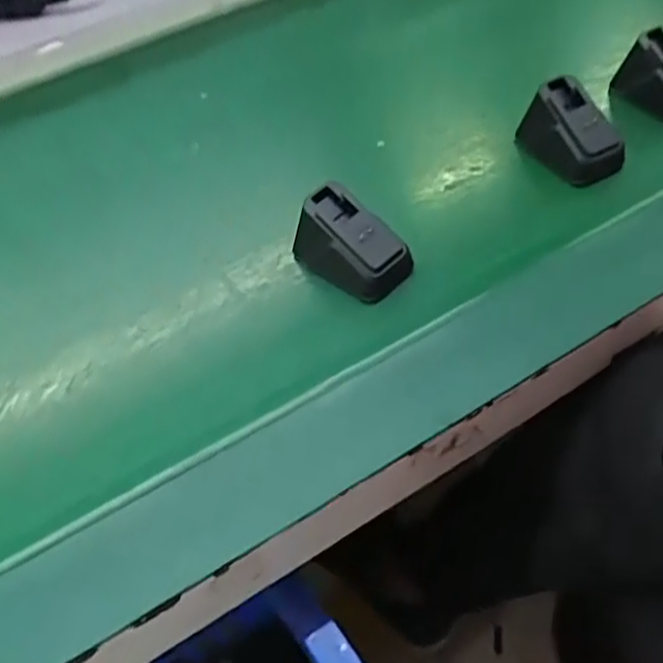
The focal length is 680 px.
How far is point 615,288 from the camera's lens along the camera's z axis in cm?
37.3

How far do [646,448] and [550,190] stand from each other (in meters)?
0.18

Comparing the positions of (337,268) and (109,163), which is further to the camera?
(109,163)

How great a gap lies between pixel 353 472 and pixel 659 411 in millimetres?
170

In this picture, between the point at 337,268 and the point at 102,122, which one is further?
the point at 102,122

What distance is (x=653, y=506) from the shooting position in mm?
343

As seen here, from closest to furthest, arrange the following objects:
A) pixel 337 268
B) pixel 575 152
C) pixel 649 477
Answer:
pixel 649 477, pixel 337 268, pixel 575 152

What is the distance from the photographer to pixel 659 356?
0.38 metres

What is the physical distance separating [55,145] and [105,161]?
72 millimetres

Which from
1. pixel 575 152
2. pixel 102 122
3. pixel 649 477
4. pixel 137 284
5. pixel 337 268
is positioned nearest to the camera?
pixel 649 477

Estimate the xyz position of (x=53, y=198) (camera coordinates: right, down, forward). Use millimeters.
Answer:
(-403, -193, 998)

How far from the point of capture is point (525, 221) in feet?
1.56

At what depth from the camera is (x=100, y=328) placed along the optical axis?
44.42 inches

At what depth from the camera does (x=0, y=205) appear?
983 mm

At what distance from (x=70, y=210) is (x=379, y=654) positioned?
2.471 ft

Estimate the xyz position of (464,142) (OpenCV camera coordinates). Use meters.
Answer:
(0.157, -0.222, 0.792)

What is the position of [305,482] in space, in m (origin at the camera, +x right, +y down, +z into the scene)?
(-0.015, 0.088, 0.394)

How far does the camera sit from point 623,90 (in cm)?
46.0

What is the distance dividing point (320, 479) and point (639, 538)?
0.585ft

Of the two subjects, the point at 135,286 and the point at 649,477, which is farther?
the point at 135,286

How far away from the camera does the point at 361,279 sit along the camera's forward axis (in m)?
0.38

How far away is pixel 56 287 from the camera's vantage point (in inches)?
43.34
